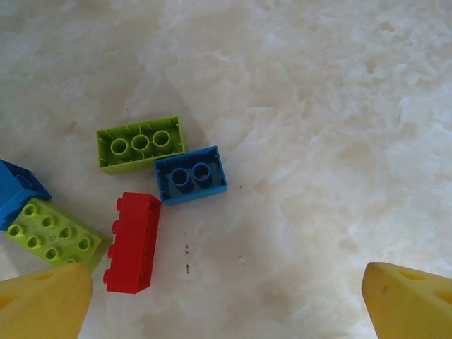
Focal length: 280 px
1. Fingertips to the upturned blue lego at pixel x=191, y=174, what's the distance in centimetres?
Roughly 12.5 cm.
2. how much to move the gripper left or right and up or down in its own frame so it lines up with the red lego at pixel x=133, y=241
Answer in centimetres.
6.0 cm to the left, 4.6 cm down.
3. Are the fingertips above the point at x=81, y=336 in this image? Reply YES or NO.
YES.
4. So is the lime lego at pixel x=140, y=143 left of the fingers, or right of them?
Left.
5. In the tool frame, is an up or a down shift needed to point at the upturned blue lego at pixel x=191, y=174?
Down.
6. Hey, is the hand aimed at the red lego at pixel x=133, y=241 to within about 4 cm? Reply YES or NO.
NO.
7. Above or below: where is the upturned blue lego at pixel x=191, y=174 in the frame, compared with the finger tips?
Above.
